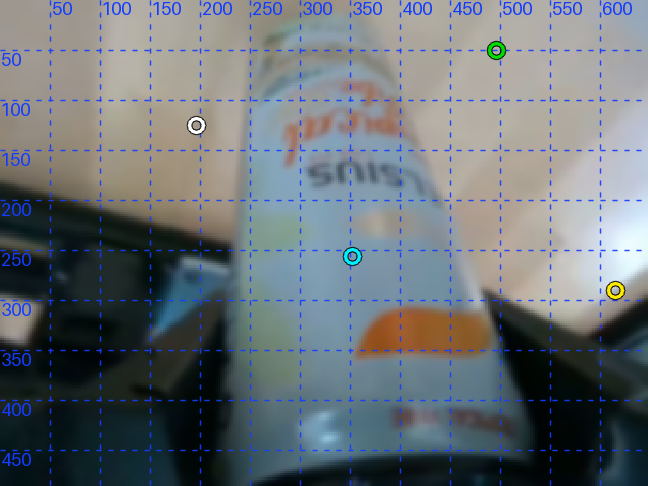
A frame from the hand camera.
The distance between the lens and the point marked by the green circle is 0.20 m.
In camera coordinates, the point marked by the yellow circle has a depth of 0.33 m.
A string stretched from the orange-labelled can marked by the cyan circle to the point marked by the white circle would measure 0.16 m.
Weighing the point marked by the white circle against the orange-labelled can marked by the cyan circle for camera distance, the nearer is the orange-labelled can marked by the cyan circle.
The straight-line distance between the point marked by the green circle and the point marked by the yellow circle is 0.23 m.
